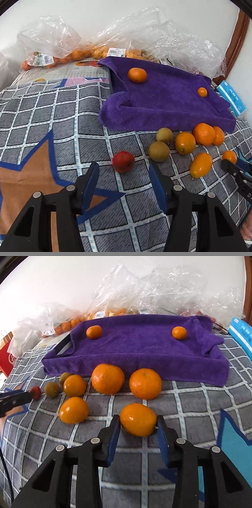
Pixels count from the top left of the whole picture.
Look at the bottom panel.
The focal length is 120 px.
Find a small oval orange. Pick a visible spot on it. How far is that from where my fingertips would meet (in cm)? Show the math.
Where the fingertips would meet: pixel (138, 420), depth ≈ 12.9 cm
Small oval orange: pixel (138, 419), depth ≈ 10.3 cm
Forward = object depth − fingertip depth = 10.3 − 12.9 = -2.6 cm
Right of the fingertips ≈ -0.1 cm
Down from the fingertips ≈ -0.9 cm
Total distance = √(forward² + right² + down²) = √((-2.6)² + (-0.1)² + (-0.9)²) = 2.8 cm
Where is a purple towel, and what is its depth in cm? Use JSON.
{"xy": [141, 347], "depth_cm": 22.2}
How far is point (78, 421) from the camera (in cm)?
12.3
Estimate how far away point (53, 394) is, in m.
0.154
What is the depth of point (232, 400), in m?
0.130
